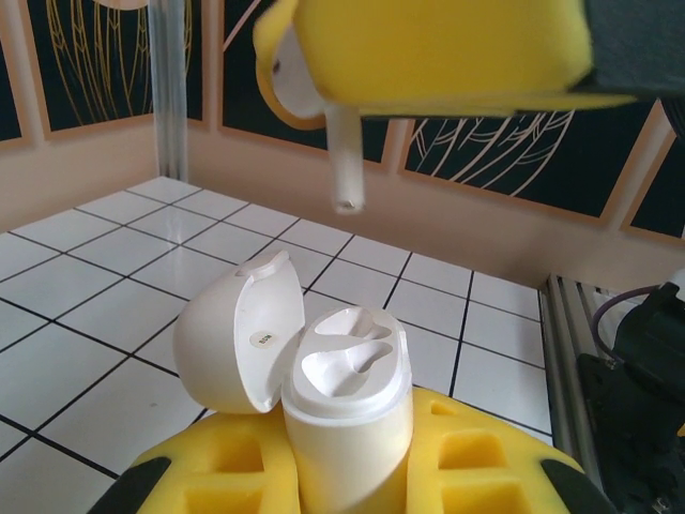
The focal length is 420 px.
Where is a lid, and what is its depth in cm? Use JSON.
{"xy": [237, 332], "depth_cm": 6.1}
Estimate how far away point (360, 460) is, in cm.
6.0
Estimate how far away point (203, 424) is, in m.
0.071
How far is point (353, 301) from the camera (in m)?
0.544
